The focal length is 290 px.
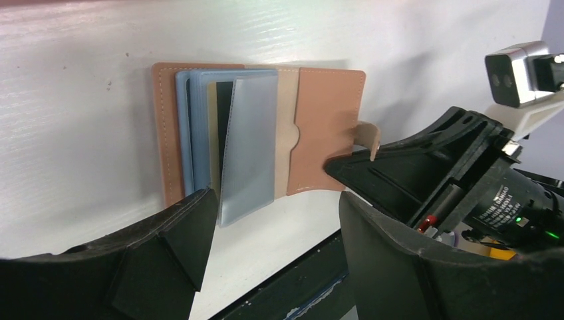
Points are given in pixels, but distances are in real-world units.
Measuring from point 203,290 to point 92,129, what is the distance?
14.5 cm

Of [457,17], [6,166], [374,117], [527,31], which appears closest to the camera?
[6,166]

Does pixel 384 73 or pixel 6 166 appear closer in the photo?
pixel 6 166

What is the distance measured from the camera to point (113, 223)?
0.169 meters

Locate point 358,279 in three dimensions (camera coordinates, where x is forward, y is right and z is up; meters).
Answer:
(0.109, 0.027, -0.044)

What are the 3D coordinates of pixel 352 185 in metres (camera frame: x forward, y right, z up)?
(0.241, 0.055, -0.018)

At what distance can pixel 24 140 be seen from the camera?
0.437 ft

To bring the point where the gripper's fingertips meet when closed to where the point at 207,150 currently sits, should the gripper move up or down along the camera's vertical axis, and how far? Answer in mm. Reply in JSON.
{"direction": "up", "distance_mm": 24}

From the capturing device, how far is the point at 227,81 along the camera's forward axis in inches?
6.45

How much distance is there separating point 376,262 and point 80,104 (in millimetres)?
152

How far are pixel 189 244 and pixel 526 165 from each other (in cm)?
75.7

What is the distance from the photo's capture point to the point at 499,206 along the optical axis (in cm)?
20.8

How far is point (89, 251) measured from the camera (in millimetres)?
69

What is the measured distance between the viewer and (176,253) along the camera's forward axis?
0.320ft

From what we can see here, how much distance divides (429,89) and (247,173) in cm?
24.9

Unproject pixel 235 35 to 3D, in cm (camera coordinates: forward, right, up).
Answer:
(17.7, -3.1, 7.9)

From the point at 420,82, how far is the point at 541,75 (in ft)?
0.400

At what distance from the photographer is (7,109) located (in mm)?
127

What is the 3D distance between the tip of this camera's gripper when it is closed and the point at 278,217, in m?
0.104

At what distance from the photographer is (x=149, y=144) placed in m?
0.167

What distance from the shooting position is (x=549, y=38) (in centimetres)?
50.0

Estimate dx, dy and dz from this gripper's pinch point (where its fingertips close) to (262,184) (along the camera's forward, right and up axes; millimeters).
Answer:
(66, -13, 1)

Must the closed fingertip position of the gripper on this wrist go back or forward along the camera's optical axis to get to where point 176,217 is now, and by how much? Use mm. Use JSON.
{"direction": "back", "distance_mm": 48}

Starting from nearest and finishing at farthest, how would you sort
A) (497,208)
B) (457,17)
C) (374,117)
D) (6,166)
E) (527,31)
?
(6,166) < (497,208) < (374,117) < (457,17) < (527,31)

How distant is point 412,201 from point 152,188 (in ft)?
0.626

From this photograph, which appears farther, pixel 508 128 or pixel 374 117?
pixel 374 117

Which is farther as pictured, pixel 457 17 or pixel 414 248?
pixel 457 17
